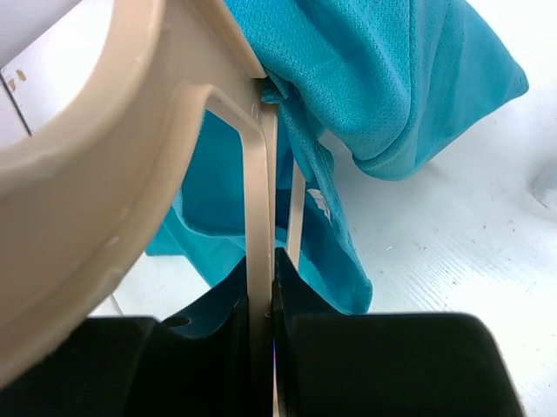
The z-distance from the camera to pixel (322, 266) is 26.8 cm.
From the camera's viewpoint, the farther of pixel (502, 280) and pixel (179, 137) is pixel (502, 280).
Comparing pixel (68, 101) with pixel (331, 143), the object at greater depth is pixel (68, 101).
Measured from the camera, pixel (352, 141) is 12.2 cm away.
